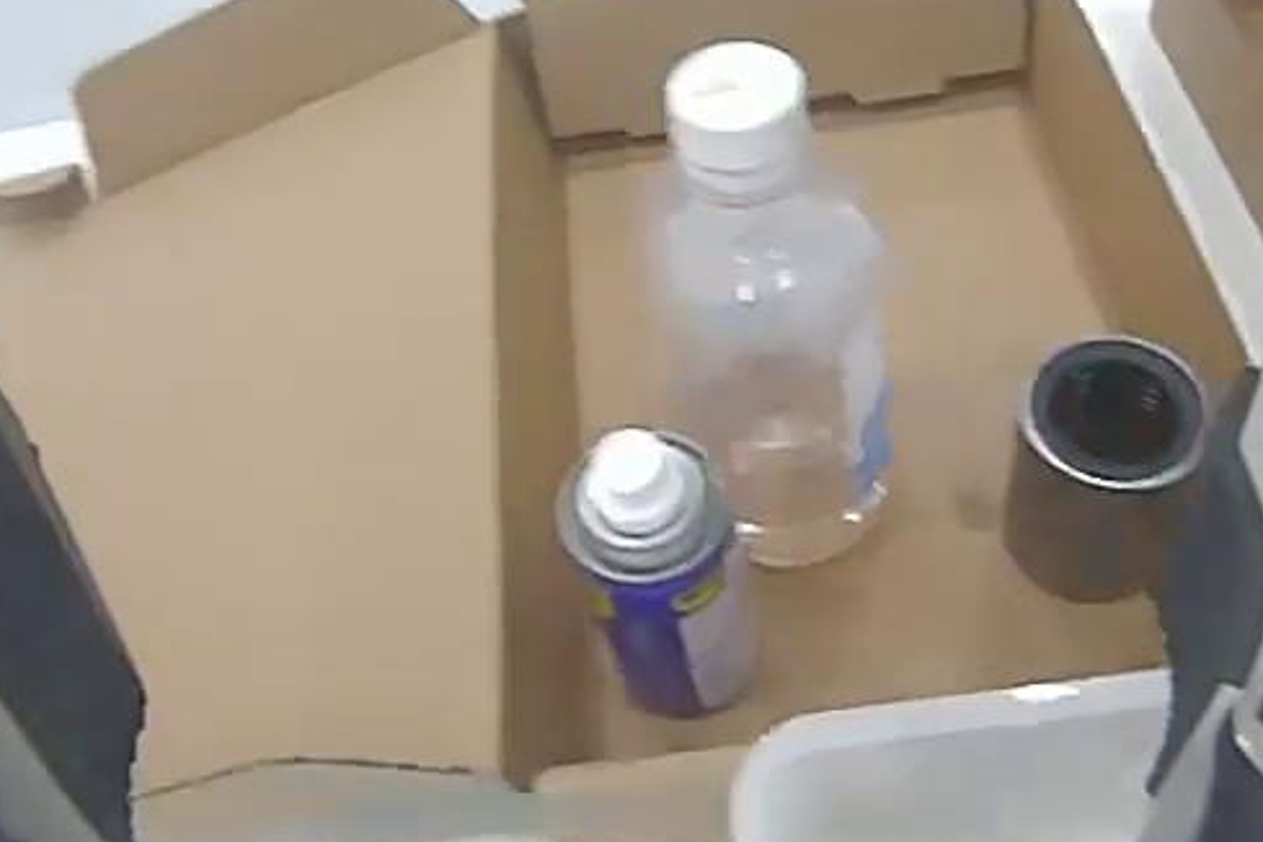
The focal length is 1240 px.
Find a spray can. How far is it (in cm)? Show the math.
Location: (641, 515)
Edges: (593, 596), (736, 545)
Apparent size = √((736 − 593)² + (596 − 545)²) = 152 px
True size ≈ 3.8 cm
Depth = focal length × true size / apparent size = 1240 × 3.8 / 152 = 31.0 cm
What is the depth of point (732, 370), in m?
0.314
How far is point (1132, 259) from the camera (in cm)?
42.1
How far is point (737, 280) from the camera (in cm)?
29.8
